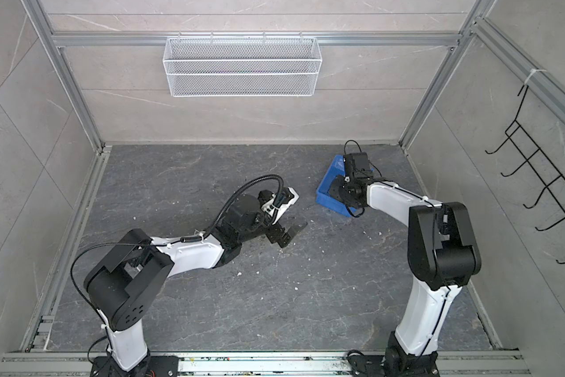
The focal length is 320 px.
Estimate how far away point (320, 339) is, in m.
0.80
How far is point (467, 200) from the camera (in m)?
0.98
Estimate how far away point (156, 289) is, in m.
0.50
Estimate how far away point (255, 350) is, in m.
0.78
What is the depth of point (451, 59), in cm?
98.1
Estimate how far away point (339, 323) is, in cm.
82.6
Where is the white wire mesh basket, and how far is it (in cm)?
(202, 71), 90.0 cm
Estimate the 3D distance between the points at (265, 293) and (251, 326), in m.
0.09
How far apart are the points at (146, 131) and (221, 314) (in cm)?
71.8
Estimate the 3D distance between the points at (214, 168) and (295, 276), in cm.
47.1
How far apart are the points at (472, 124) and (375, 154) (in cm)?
32.6
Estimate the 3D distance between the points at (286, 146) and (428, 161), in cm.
51.3
